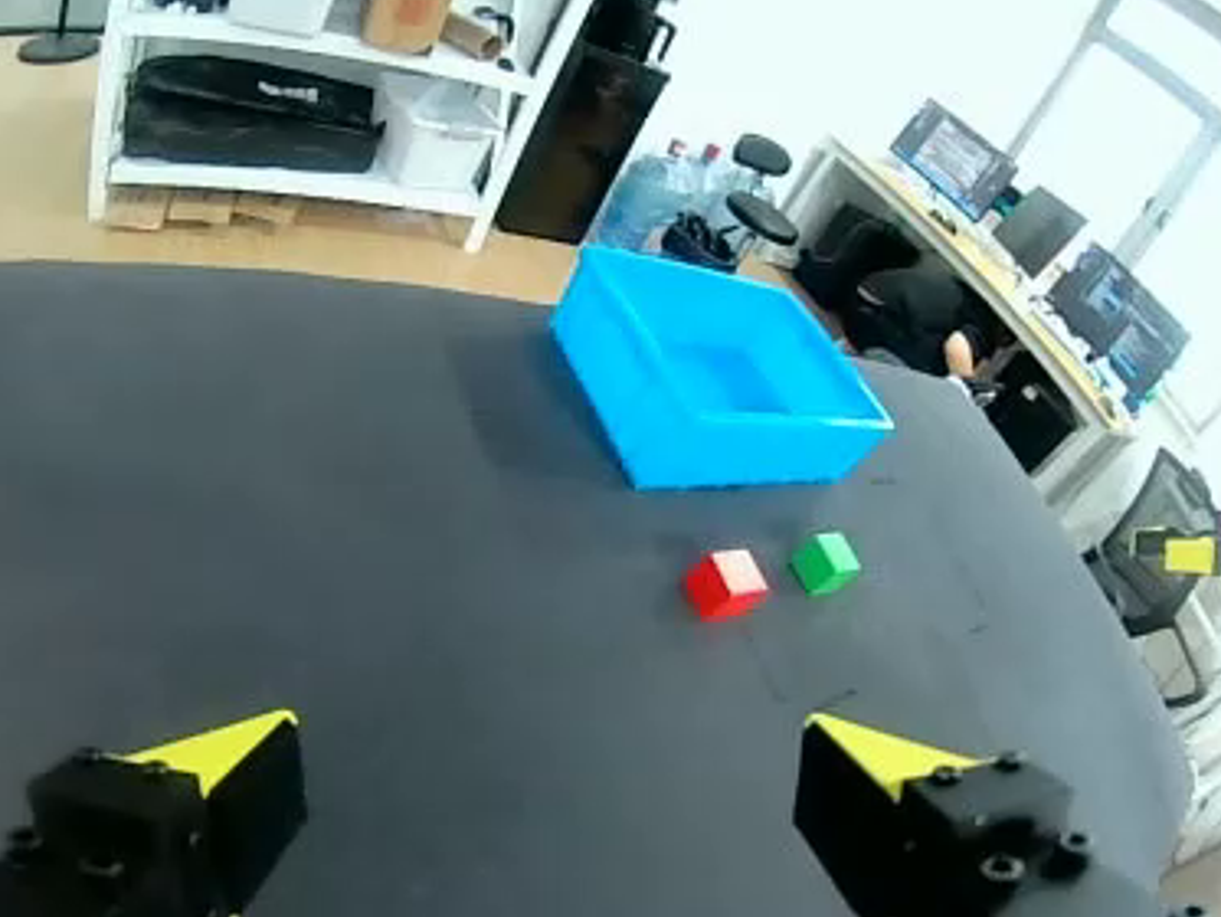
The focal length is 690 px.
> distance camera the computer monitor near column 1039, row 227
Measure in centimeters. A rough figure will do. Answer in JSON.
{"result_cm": 221}
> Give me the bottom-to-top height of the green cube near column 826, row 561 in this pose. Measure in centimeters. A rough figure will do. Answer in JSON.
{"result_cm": 3}
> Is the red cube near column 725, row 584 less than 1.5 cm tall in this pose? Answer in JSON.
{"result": false}
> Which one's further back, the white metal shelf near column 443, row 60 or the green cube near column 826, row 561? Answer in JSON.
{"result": "white metal shelf"}
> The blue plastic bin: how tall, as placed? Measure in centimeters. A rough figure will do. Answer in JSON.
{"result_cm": 7}
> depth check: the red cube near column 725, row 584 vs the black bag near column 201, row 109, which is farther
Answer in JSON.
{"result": "black bag"}
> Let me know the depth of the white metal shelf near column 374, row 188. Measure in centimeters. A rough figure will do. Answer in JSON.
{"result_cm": 174}
